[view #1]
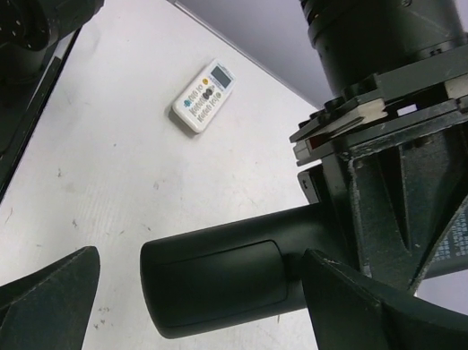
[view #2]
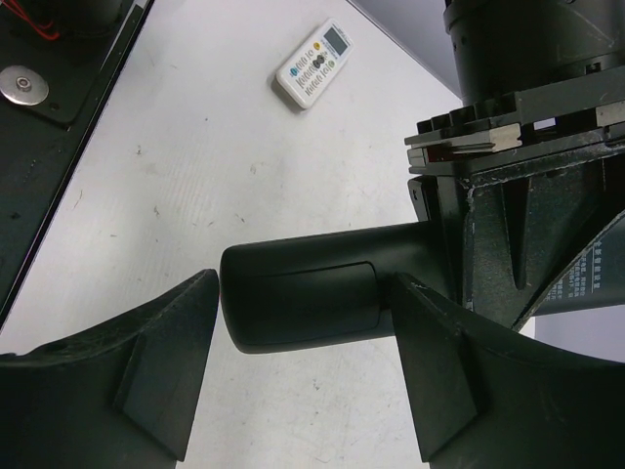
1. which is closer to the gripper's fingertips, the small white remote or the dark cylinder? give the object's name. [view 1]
the dark cylinder
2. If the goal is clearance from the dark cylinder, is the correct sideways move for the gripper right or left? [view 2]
left
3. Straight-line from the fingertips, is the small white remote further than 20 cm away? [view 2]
yes
